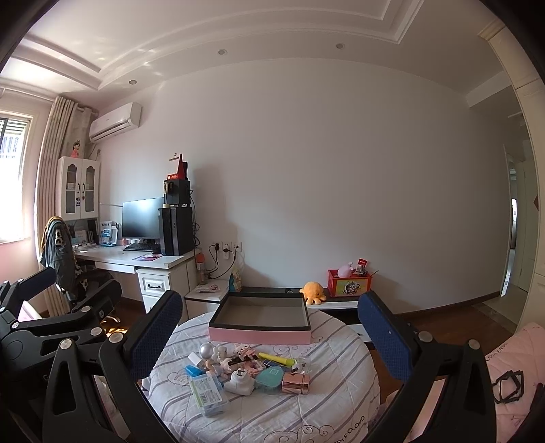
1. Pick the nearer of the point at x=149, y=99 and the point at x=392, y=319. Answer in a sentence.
Out of the point at x=149, y=99 and the point at x=392, y=319, closest to the camera is the point at x=392, y=319.
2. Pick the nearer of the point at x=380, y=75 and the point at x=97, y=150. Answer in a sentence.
Out of the point at x=380, y=75 and the point at x=97, y=150, closest to the camera is the point at x=380, y=75.
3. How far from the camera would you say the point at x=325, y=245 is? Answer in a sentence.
Along the camera's viewing axis, the point at x=325, y=245 is 1.69 metres out.
